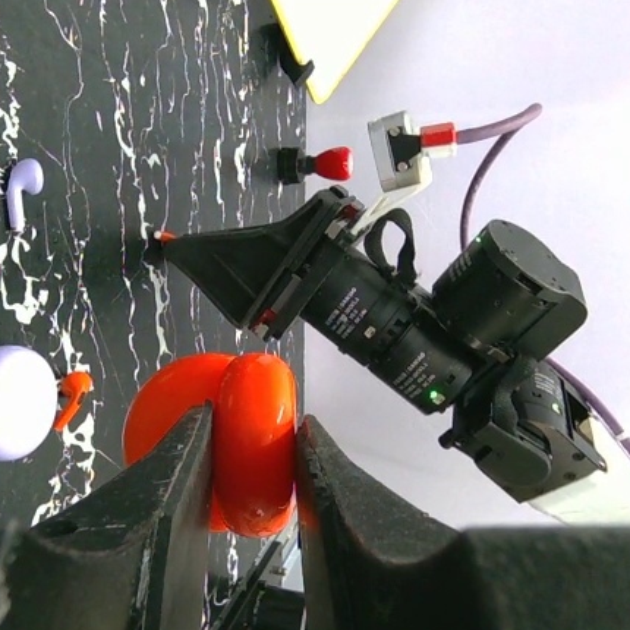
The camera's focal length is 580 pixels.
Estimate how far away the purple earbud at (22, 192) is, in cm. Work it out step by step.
Actual span ≈ 3.2 cm
Edge pixels: (14, 228), (31, 159)
Span in the image = √((31 - 14)² + (228 - 159)²) = 71 px
Depth = focal length × actual span / span in the image = 580 × 3.2 / 71 = 26.1 cm
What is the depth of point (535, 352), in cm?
32.4
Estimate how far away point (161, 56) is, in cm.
37.6
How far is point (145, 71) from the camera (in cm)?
35.8
